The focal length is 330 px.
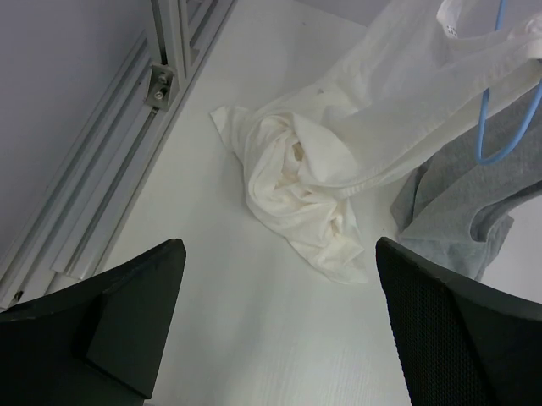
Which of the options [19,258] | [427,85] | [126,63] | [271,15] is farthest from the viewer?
[271,15]

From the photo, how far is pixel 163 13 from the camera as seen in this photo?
35.7cm

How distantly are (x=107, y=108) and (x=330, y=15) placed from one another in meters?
0.45

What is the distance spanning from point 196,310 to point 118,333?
0.33 meters

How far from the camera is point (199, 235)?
436 mm

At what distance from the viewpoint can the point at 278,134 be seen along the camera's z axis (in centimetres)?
39.6

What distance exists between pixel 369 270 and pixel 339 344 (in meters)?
0.11

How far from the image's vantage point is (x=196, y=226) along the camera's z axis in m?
0.44

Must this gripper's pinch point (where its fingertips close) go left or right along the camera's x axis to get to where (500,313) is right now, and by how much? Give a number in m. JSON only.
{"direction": "right", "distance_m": 0.045}

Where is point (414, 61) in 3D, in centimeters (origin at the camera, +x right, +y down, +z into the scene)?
(16.3, -16.7, 38.5)

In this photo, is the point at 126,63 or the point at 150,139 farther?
the point at 126,63

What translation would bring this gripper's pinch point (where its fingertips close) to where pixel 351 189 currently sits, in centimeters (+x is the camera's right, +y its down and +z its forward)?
(8.0, -3.5, 20.1)

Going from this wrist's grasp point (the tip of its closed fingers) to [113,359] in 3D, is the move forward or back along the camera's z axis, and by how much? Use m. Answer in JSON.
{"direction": "back", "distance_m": 0.062}

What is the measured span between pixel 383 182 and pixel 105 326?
0.29 metres

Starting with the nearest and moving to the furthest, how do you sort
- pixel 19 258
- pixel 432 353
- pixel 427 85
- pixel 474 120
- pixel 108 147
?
1. pixel 432 353
2. pixel 474 120
3. pixel 427 85
4. pixel 19 258
5. pixel 108 147

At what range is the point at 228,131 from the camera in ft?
1.61

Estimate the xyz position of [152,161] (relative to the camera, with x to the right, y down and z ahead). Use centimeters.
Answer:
(-16.8, -5.7, 45.2)

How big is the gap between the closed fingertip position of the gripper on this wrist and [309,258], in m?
0.29

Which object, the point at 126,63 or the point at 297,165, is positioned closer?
the point at 297,165

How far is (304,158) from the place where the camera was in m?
0.39

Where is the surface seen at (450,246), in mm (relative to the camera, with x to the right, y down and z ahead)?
(249, 61, 468)

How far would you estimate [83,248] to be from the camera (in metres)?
0.37

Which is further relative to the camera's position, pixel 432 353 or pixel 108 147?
pixel 108 147

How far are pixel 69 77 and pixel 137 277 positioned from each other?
407 mm

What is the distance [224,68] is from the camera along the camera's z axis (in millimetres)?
547

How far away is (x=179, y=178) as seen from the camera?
461 millimetres

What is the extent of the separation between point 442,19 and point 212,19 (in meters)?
0.36
